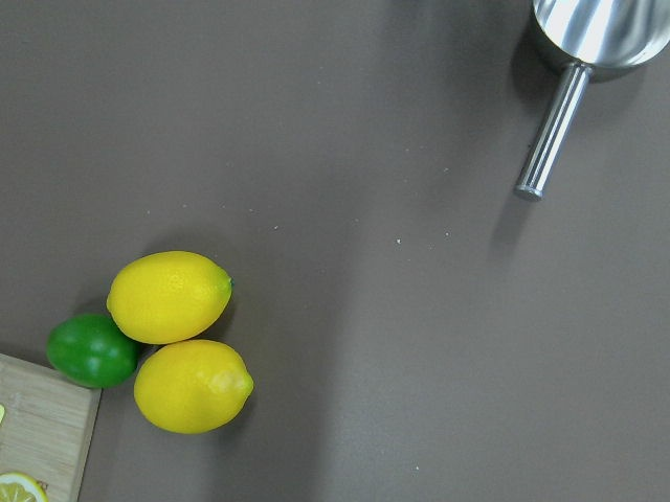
### Tell me the distance from the viewpoint to the spot at pixel (397, 405).
1: 0.662 metres
2: 0.211 metres
3: 0.374 metres
4: 1.172 metres
3

### Depth of the spot at pixel (619, 58) from the viewer?
1: 0.323 metres
2: 0.222 metres
1

### What is the distance between the camera and the spot at pixel (103, 317)?
1: 0.791 metres
2: 0.372 metres
2

### I'd like the distance from the camera to the spot at pixel (602, 416).
1: 0.358 metres
2: 0.168 metres
3: 0.079 metres
4: 0.037 metres
1

### What is the true 3D distance from the spot at pixel (397, 405) to the spot at pixel (381, 482)?
1: 0.013 metres
2: 0.132 metres
3: 0.029 metres
4: 0.062 metres
4

### the spot at pixel (367, 337) further than 0.3 metres from cam
1: Yes
2: No
1

